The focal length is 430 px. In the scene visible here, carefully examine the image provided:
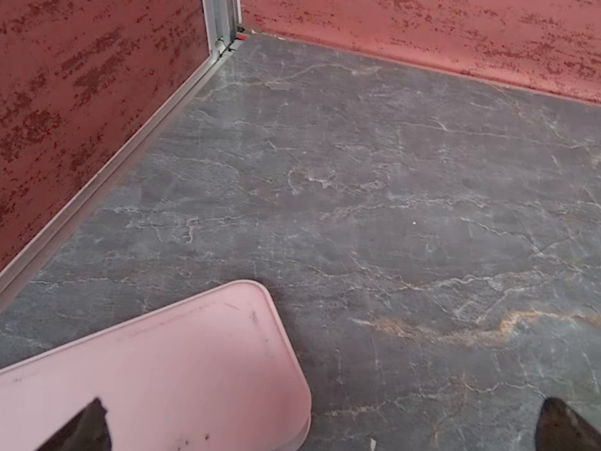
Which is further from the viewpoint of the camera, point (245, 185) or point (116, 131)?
point (116, 131)

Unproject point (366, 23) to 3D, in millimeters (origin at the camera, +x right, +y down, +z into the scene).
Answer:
(79, -226, 488)

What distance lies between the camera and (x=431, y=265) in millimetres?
304

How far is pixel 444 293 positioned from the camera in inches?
11.40

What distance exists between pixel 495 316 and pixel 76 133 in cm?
36.9

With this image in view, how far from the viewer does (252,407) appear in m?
0.218

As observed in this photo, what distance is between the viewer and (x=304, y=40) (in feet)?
1.749

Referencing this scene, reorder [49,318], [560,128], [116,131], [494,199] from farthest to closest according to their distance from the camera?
1. [116,131]
2. [560,128]
3. [494,199]
4. [49,318]

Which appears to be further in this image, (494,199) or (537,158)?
(537,158)

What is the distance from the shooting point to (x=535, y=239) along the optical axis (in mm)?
318

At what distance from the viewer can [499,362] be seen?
26.2cm

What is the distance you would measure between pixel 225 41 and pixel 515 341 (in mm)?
457

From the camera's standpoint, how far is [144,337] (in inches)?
9.40

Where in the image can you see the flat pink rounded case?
[113, 397]

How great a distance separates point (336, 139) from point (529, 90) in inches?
9.26

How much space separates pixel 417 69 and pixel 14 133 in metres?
0.382

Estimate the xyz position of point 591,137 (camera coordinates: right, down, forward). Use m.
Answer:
(0.279, -0.079, 0.390)

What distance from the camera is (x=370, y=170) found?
0.362 meters
